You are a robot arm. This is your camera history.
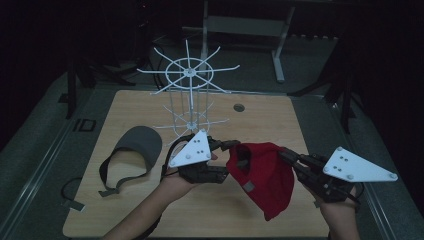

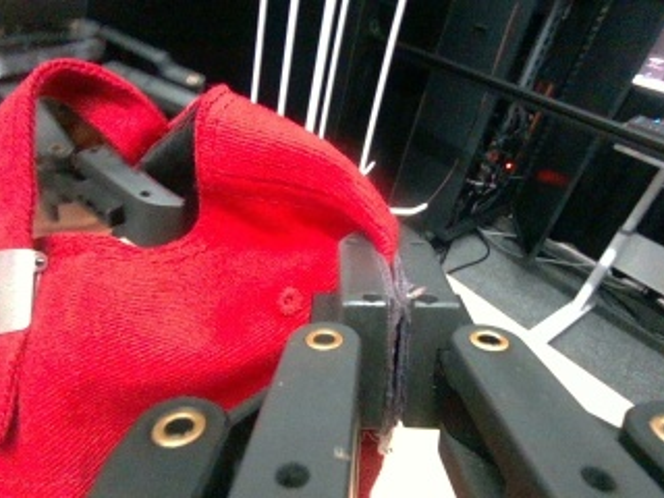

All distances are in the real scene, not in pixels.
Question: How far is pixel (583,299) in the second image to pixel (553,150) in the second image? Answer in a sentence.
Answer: A straight line from pixel (583,299) in the second image to pixel (553,150) in the second image would be 0.62 metres long.

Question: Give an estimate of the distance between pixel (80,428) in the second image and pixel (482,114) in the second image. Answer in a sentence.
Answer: Between pixel (80,428) in the second image and pixel (482,114) in the second image, the distance is 1.66 metres.

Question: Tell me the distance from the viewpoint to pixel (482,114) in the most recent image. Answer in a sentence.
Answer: The scene depth at pixel (482,114) in the most recent image is 1.57 metres.

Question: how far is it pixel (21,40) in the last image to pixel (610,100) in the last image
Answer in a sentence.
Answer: The vector from pixel (21,40) in the last image to pixel (610,100) in the last image has a length of 1.73 metres.

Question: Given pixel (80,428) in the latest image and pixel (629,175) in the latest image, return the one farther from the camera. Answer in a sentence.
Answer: Between pixel (80,428) in the latest image and pixel (629,175) in the latest image, the more distant from the lens is pixel (629,175) in the latest image.

